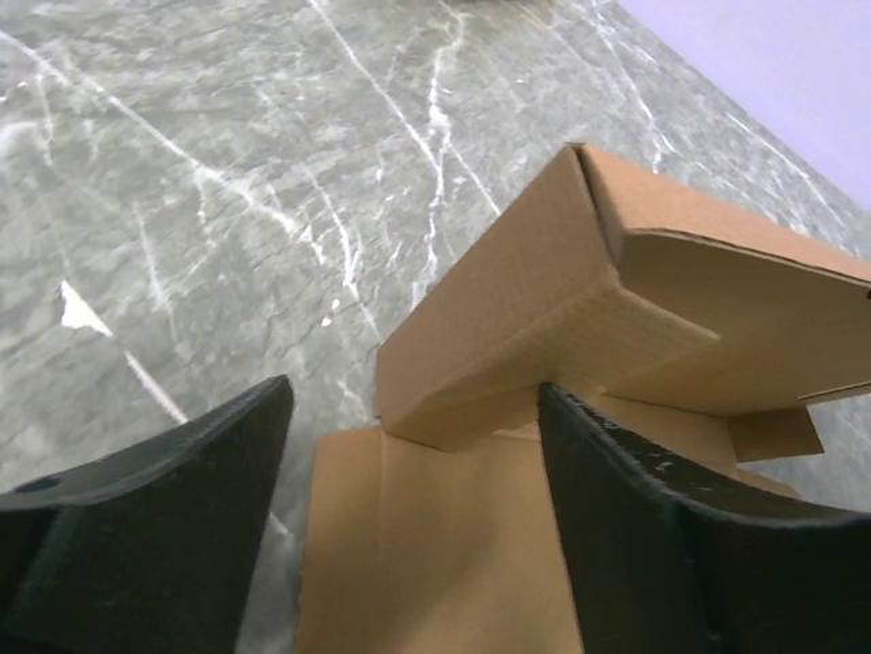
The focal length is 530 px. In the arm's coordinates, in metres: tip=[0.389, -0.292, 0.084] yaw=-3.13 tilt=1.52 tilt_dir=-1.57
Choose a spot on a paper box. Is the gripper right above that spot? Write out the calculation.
Paper box: at (700, 320)
Going straight down, the gripper lands at: (357, 472)
Gap right in the image ≈ 0.061 m
Gap up in the image ≈ 0.009 m
Image right, in the arm's axes = (cos(yaw), sin(yaw)) = (cos(-3.13), sin(-3.13)) = (-1.000, -0.012)
Image up, in the arm's axes = (-sin(yaw), cos(yaw)) = (0.012, -1.000)
Move = gap right × image right + gap up × image up = 0.061 × (-1.000, -0.012) + 0.009 × (0.012, -1.000) = (-0.061, -0.010) m
Target = tip + move = (0.389, -0.292) + (-0.061, -0.010) = (0.328, -0.302) m
Distance to move = √((-0.061)² + (-0.010)²) = 0.062 m
Lined up (within 0.02 m)? 0.062 ≥ 0.02, so no
